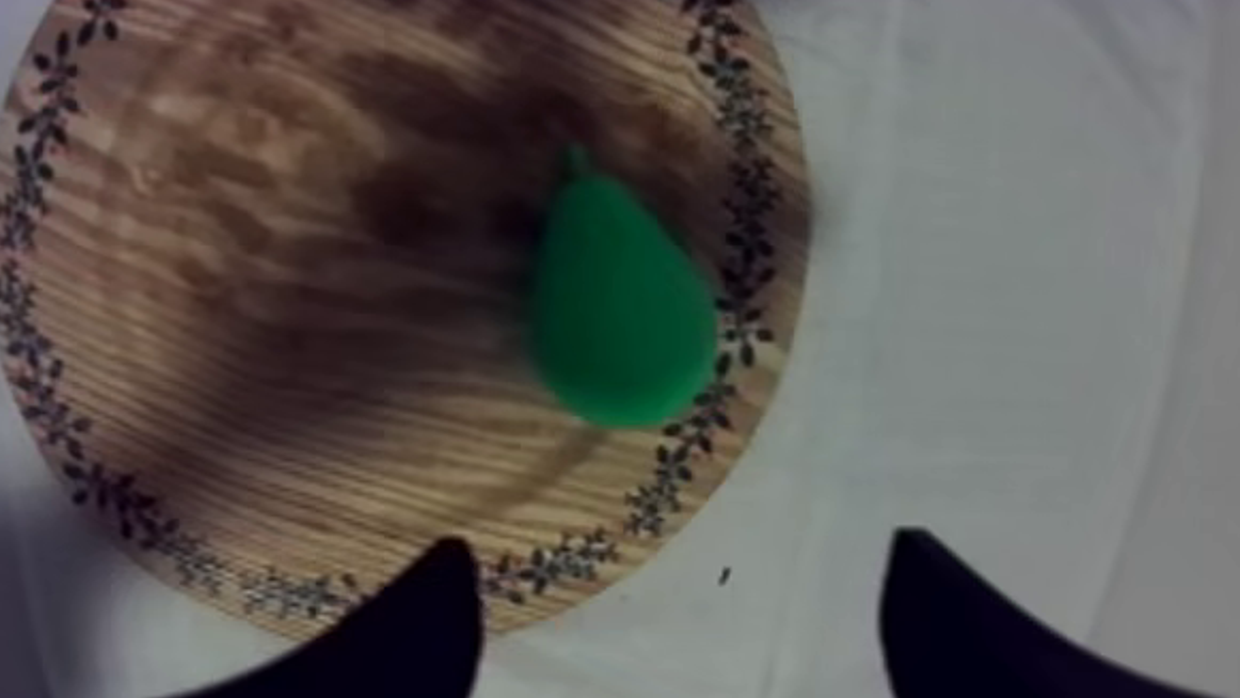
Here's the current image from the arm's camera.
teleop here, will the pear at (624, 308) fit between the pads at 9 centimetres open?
yes
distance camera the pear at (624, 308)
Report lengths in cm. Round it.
The pear at (624, 308) sits about 24 centimetres away.
